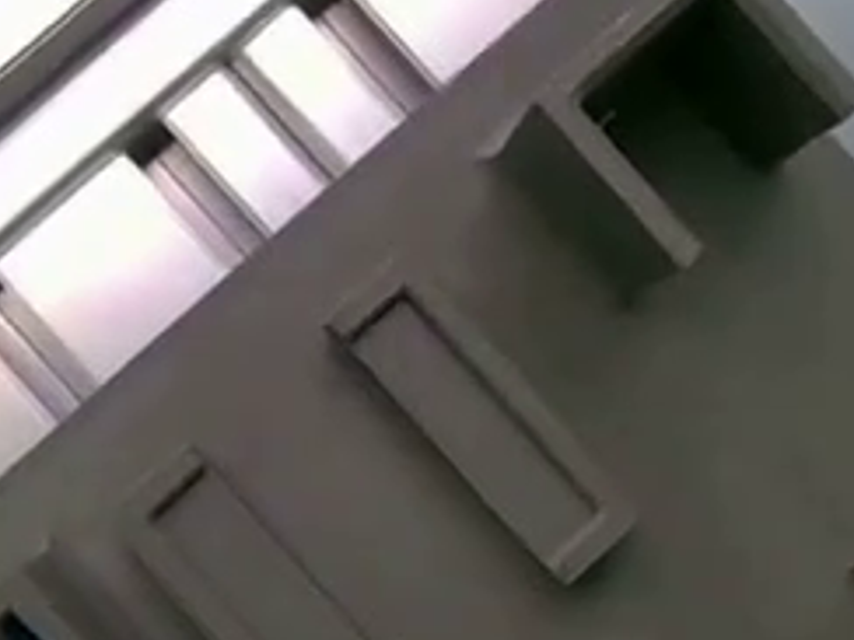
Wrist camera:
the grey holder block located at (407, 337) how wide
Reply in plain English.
In reality, the grey holder block located at (407, 337) is 1.8 cm wide.
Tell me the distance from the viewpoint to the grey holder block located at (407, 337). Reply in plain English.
The distance between the lens and the grey holder block located at (407, 337) is 22.6 cm.
